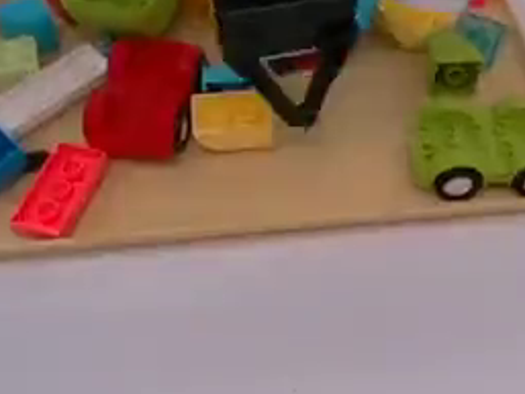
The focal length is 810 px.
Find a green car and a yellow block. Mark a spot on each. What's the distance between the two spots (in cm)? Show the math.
Green car: pixel (472, 148), depth ≈ 47.1 cm
Yellow block: pixel (231, 121), depth ≈ 48.7 cm
Offset across the image ≈ 14.4 cm
Depth offset = 48.7 − 47.1 = 1.6 cm
Total distance = √(offset across the image² + depth offset²) = √(14.4² + 1.6²) = 14.5 cm
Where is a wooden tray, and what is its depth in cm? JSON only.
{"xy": [342, 174], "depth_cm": 49.2}
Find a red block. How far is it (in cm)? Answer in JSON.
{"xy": [60, 194], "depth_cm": 46.3}
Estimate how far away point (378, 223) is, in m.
0.47
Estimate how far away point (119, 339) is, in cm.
41.8
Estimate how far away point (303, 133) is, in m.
0.51
